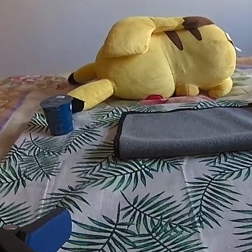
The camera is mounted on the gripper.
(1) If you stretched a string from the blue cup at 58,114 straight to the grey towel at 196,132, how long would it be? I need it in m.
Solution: 0.262 meters
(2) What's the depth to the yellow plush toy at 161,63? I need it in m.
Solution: 0.711 meters
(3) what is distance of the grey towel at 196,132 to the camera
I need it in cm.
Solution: 49.0 centimeters
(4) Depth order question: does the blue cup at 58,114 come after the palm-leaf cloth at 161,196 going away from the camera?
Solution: yep
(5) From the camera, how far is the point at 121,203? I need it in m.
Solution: 0.356 meters
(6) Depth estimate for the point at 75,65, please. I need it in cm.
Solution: 179.5 centimeters
